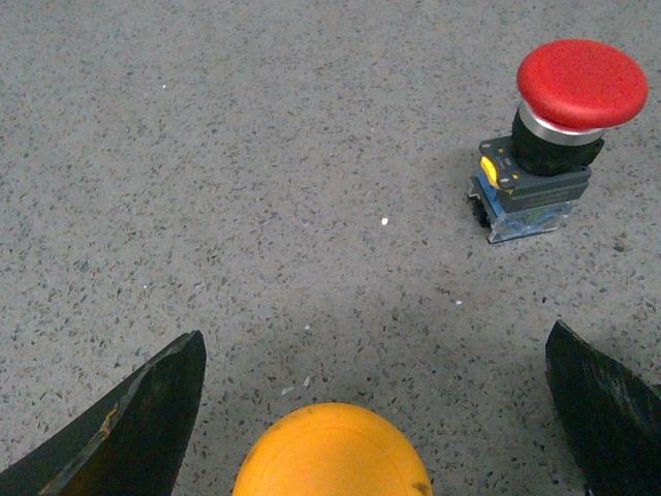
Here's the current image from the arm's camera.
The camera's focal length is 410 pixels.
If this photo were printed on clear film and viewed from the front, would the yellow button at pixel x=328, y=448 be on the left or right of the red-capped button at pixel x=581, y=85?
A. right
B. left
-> B
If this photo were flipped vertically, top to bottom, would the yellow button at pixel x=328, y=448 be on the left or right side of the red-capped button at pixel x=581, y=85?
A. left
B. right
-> A
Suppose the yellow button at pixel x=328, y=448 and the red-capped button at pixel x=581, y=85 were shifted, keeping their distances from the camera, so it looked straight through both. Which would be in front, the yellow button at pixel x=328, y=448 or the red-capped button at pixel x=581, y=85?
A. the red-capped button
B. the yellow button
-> B
